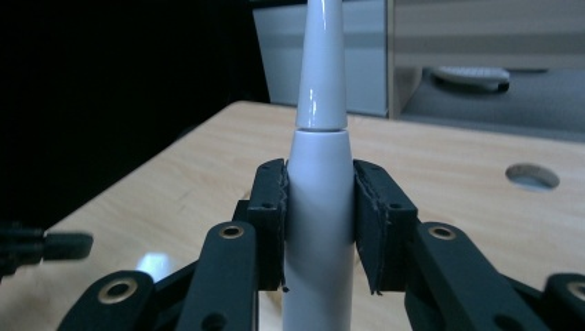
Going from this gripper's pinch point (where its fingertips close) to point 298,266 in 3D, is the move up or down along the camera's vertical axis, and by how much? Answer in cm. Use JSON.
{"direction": "down", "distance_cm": 2.6}

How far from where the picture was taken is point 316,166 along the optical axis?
9.0 cm

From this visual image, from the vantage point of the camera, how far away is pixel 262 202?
78mm

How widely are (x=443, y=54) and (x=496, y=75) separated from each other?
507 millimetres

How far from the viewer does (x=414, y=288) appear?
0.232 ft

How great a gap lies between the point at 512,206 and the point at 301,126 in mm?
326

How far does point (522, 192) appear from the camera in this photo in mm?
327

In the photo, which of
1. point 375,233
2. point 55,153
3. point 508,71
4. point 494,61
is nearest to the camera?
point 375,233

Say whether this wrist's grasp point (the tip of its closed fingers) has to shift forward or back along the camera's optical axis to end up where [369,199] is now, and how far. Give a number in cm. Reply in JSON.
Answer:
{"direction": "back", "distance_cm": 2.8}

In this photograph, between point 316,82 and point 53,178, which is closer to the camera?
point 316,82

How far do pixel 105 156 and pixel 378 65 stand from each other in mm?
1205

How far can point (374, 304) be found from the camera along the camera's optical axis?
0.855ft

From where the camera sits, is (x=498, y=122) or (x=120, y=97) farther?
(x=498, y=122)

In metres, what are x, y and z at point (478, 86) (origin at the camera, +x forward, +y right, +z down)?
(1.611, 1.006, -0.428)

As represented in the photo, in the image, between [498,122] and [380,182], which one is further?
[498,122]

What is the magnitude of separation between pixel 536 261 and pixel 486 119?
132.1 cm

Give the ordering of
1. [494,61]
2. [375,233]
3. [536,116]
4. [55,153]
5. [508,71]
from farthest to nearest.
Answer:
[508,71]
[536,116]
[494,61]
[55,153]
[375,233]

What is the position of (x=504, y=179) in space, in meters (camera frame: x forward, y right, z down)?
(0.347, 0.247, 0.017)

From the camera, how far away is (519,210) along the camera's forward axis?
0.310m

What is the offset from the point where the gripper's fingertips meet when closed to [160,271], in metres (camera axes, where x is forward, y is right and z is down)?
(0.220, -0.155, 0.111)

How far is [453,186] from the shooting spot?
1.160 ft

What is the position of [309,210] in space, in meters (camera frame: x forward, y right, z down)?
(0.091, 0.005, 0.014)

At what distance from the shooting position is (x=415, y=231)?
7.2 centimetres

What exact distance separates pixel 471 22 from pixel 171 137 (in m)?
1.317

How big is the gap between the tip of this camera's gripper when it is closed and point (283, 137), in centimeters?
40.9

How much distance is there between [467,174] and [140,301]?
15.56 inches

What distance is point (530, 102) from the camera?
1.401 metres
